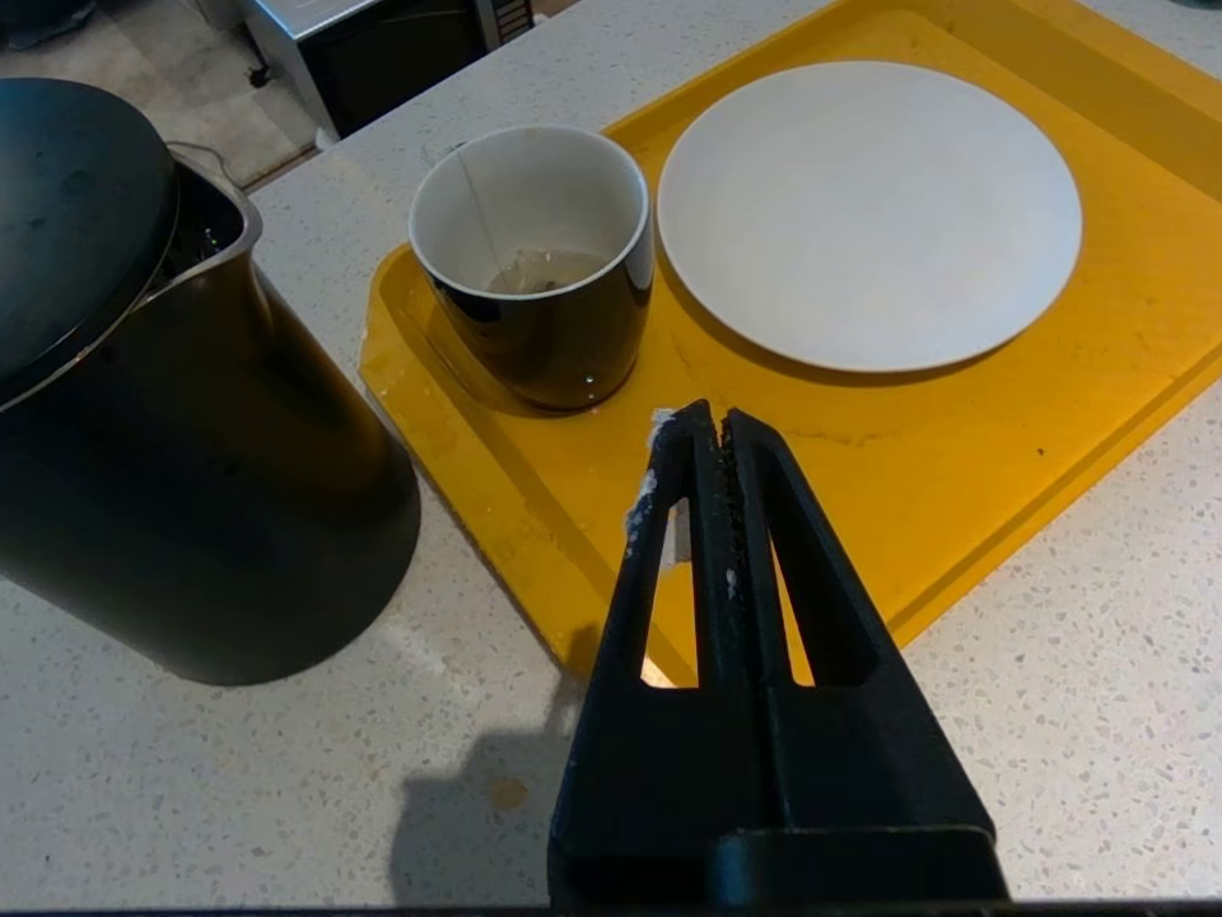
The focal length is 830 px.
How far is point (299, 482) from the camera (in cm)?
27.1
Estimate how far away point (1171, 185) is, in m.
0.421
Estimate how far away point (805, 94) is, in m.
0.444
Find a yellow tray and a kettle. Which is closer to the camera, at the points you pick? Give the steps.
Yellow tray: at (948, 454), depth ≈ 35.7 cm
Kettle: at (106, 431), depth ≈ 20.5 cm
Compare the depths: 20.5 < 35.7
Closer: kettle
